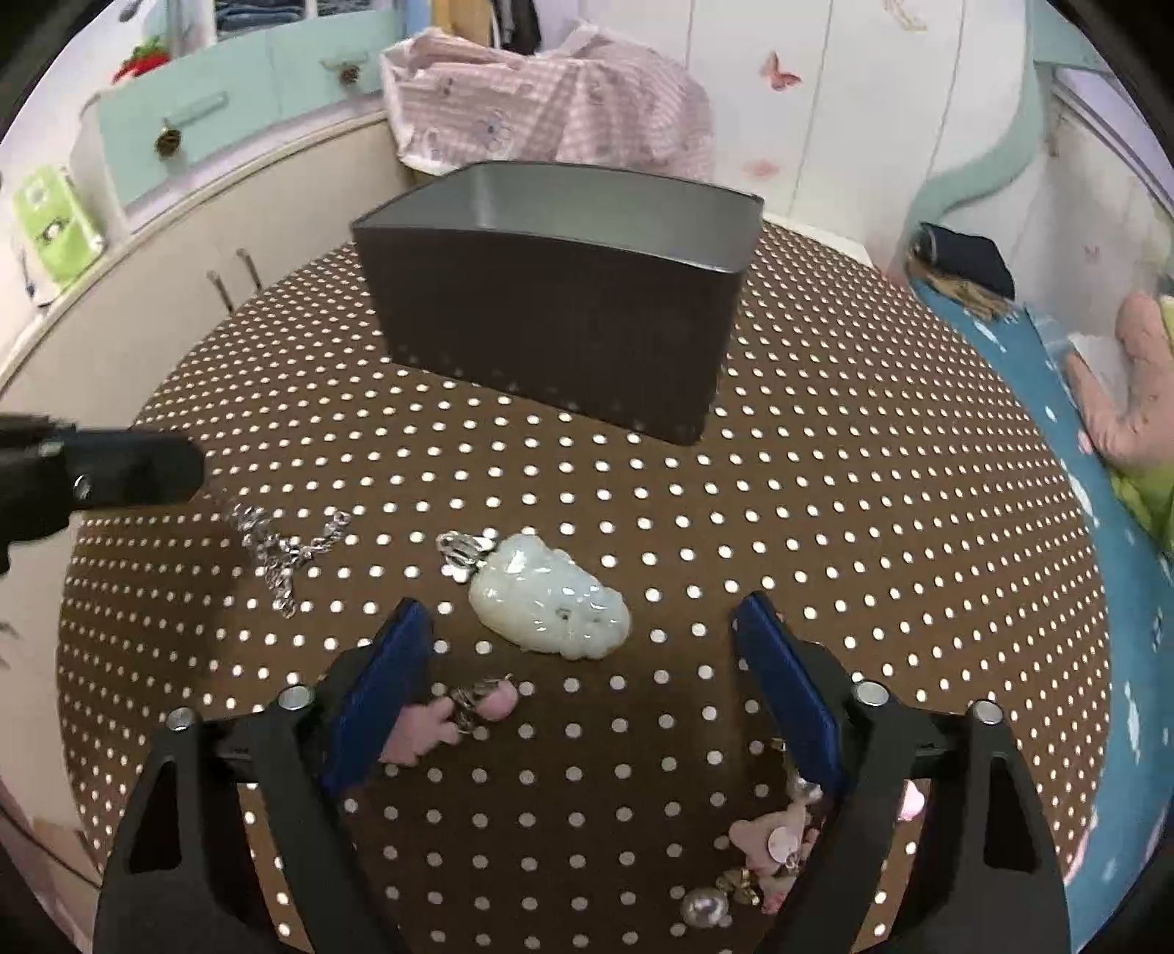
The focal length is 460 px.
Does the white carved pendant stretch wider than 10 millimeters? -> Yes
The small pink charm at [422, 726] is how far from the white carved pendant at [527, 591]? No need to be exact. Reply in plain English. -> The estimated distance from the small pink charm at [422, 726] to the white carved pendant at [527, 591] is 48 millimeters.
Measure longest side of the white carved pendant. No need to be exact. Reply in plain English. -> The actual length of the white carved pendant is close to 45 millimeters.
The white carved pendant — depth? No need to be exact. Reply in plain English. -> The distance from the camera to the white carved pendant is 121 millimeters.
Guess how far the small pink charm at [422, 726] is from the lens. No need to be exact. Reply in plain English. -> In camera coordinates, the small pink charm at [422, 726] has a depth of 104 millimeters.
